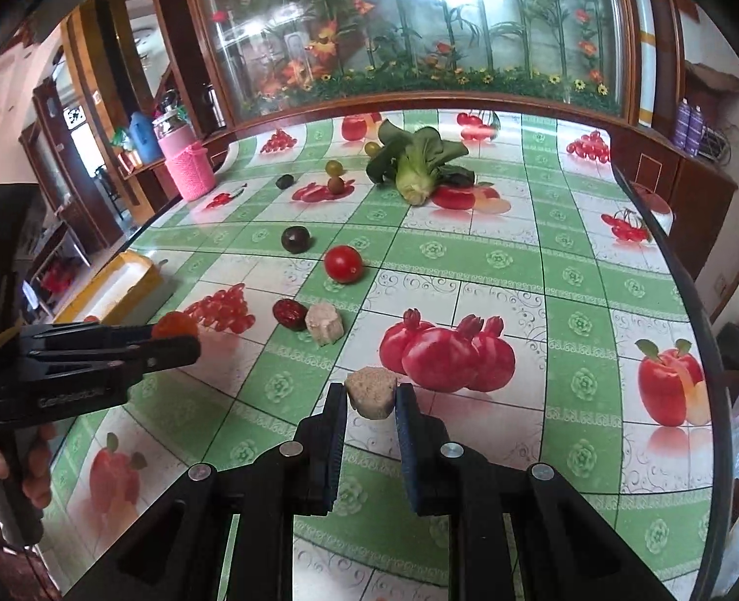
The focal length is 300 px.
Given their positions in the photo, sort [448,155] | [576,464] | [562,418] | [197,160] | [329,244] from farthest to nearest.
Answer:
[197,160]
[448,155]
[329,244]
[562,418]
[576,464]

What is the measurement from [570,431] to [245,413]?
7.94 inches

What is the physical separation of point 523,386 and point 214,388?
0.209 meters

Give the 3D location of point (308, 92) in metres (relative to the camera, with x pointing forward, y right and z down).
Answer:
(1.074, -0.265, -0.916)

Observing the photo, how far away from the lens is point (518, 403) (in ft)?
0.498

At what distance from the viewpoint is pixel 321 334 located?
0.198 meters

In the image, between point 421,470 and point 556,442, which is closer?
point 421,470

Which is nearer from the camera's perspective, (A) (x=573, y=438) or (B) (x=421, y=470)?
(B) (x=421, y=470)

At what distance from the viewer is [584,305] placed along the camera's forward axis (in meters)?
0.187

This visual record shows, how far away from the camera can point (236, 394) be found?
187 mm

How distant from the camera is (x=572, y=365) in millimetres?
159

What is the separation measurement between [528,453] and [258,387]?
17.3cm

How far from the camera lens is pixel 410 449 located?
80 millimetres

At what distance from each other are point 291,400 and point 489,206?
0.879 feet

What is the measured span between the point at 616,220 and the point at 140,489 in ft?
1.694

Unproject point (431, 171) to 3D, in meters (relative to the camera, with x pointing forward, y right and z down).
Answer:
(0.310, 0.069, -0.144)

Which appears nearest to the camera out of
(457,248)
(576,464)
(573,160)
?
(576,464)

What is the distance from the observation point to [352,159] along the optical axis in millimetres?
445

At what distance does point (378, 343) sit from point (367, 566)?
0.138 meters

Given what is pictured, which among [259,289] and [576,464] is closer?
[576,464]

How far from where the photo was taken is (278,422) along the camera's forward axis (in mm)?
169

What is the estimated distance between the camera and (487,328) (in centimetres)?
19.1

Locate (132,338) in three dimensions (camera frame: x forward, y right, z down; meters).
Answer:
(0.153, -0.157, 0.023)
